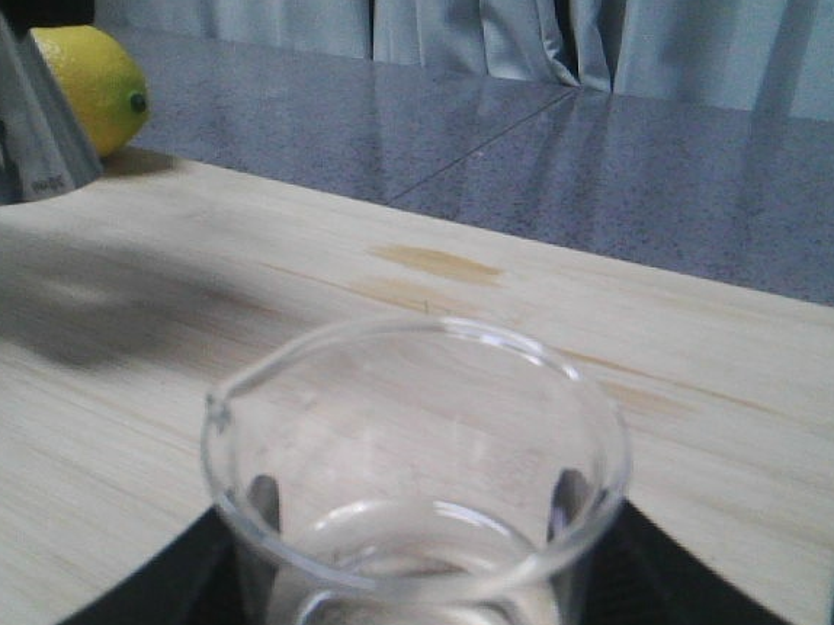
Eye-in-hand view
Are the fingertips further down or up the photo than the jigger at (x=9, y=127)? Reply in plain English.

In the photo, the fingertips appear further down.

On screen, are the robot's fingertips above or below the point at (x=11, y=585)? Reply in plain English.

The robot's fingertips appear above the point at (x=11, y=585) in the 2D image.

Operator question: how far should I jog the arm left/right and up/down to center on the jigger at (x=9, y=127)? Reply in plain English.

In the wrist camera view, aligning the jaws with the jigger at (x=9, y=127) takes a move of 9.8cm left and 5.6cm up.

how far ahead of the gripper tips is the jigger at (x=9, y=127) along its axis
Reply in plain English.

The approach-axis offset between the TCP and the jigger at (x=9, y=127) is 7.9cm.

